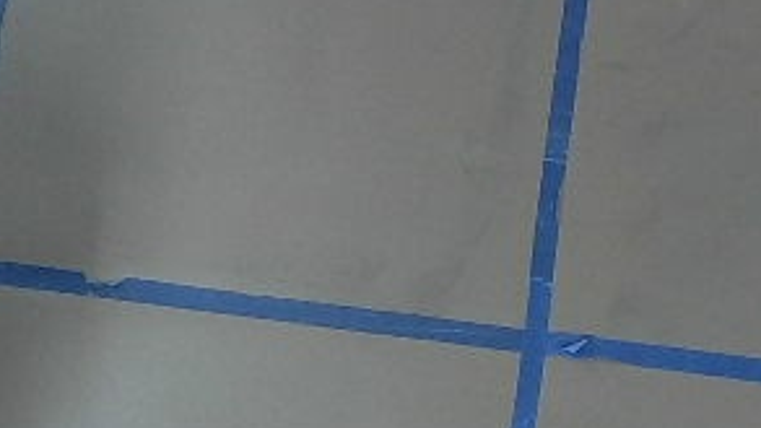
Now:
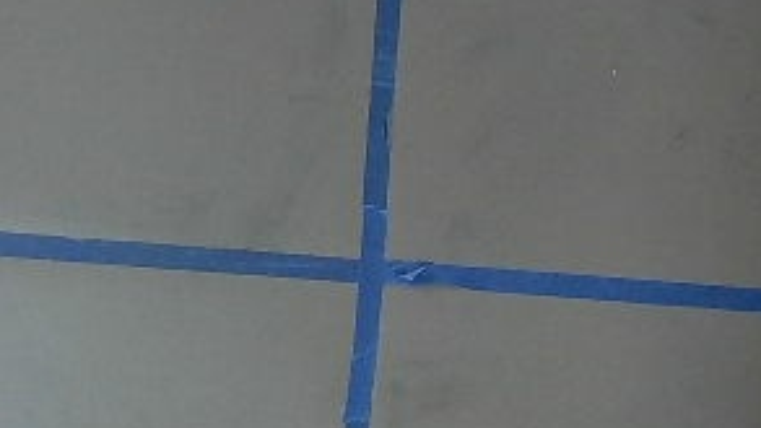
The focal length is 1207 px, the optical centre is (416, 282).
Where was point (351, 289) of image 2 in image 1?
[514, 358]
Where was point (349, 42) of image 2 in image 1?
[525, 119]
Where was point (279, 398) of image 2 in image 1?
out of view
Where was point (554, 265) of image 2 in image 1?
[715, 346]
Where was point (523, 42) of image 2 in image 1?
[694, 127]
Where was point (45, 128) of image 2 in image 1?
[230, 188]
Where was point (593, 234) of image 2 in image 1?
[755, 317]
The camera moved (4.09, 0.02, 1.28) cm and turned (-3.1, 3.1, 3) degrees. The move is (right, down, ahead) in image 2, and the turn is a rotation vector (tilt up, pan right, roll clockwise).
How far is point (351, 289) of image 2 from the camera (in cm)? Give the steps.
Same point in image 1: (514, 358)
Lens distortion: small
Without the rotation = (514, 358) rotated by (3.1, -3.1, -3) degrees = (450, 289)
Parallax in x = 450 - 351 = 99 px
Pixels from centre = 450 - 416 = 34 px
Depth = (focal length · move right - pixels from centre · move ahead) / parallax = (1207 · 4.09 - 34 · 1.28) / 99 = (4936.63 - 43.52) / 99 = 4893.11 / 99 = 49.4 cm
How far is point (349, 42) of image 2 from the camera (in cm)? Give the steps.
Same point in image 1: (525, 119)
Lens distortion: small
Without the rotation = (525, 119) rotated by (3.1, -3.1, -3) degrees = (450, 49)
Parallax in x = 450 - 349 = 101 px
Pixels from centre = 450 - 416 = 34 px
Depth = (focal length · move right - pixels from centre · move ahead) / parallax = (1207 · 4.09 - 34 · 1.28) / 101 = (4936.63 - 43.52) / 101 = 4893.11 / 101 = 48.4 cm
